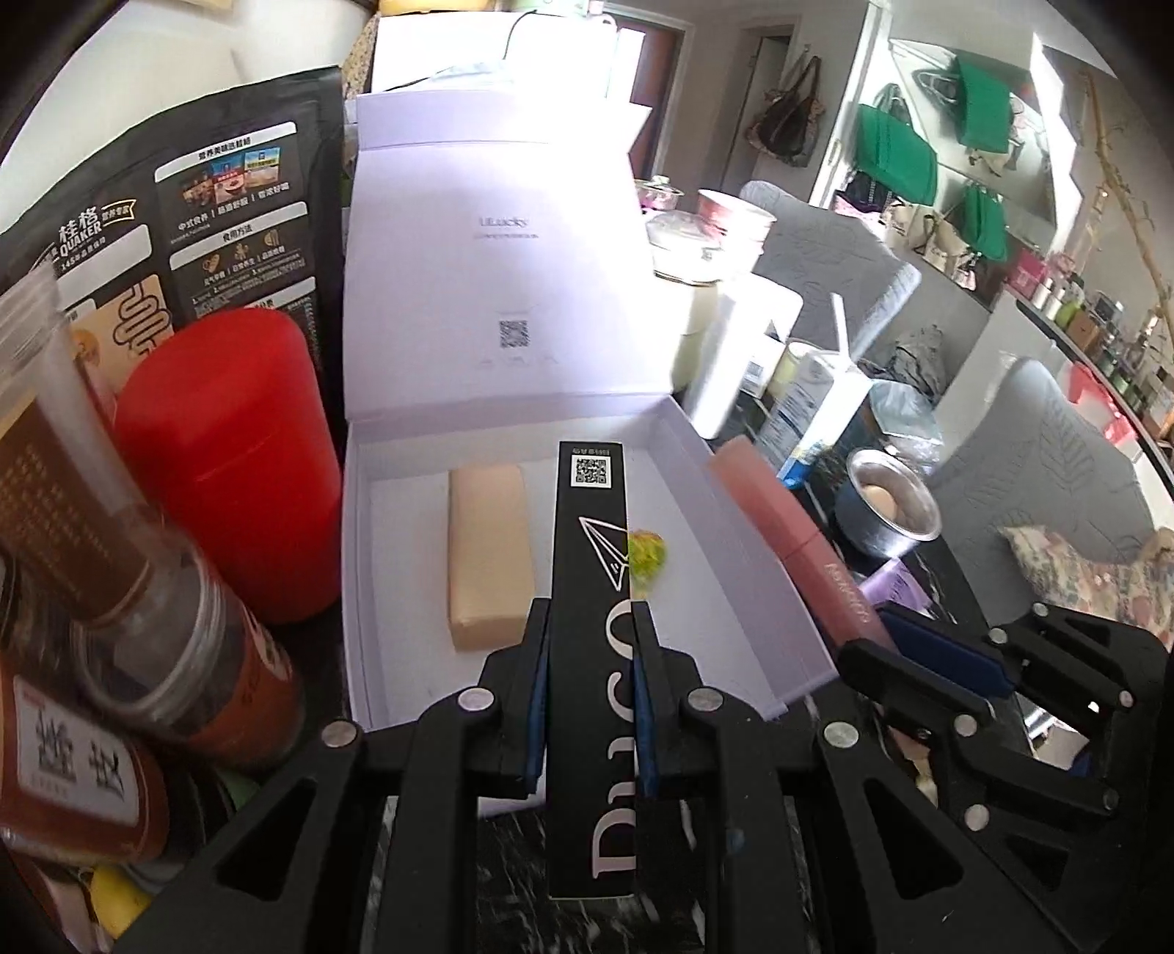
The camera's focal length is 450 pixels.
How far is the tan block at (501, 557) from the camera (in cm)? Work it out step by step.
Physical span: about 4.4 cm
Edge pixels: (447, 559), (532, 556)
Span in the image = sqrt((532 - 447)^2 + (559 - 556)^2) = 85 px
Depth = focal length * physical span / span in the image = 450 * 4.4 / 85 = 23.3 cm
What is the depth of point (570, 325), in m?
0.291
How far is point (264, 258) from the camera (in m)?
0.179
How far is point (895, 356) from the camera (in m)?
1.582
